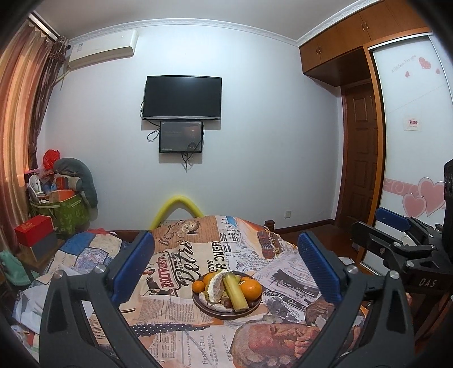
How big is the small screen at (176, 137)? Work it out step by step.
True size ≈ 40.2 cm
Edge pixels: (158, 137), (203, 138)
Size in the image = √((203 - 158)² + (138 - 137)²) = 45 px
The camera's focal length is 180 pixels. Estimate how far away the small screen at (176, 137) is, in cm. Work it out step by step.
Distance = focal length · true size / size in the image = 180 · 40.2 / 45 = 160.8 cm
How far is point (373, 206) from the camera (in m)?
1.042
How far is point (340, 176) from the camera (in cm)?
208.9
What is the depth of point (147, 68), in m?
1.336
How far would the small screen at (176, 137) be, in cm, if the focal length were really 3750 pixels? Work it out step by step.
Distance = focal length · true size / size in the image = 3750 · 40.2 / 45 = 3350.0 cm
